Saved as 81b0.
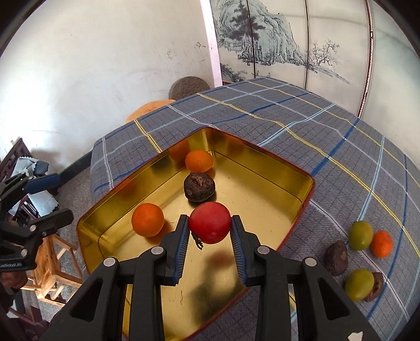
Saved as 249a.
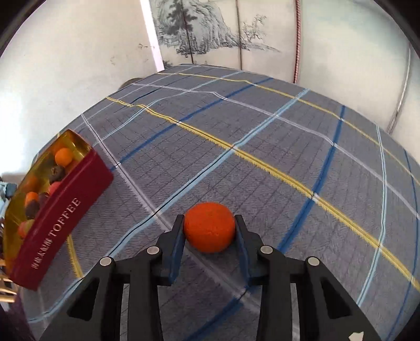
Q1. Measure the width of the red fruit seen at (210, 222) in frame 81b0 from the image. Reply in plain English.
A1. Around 3.0 centimetres, I'd say.

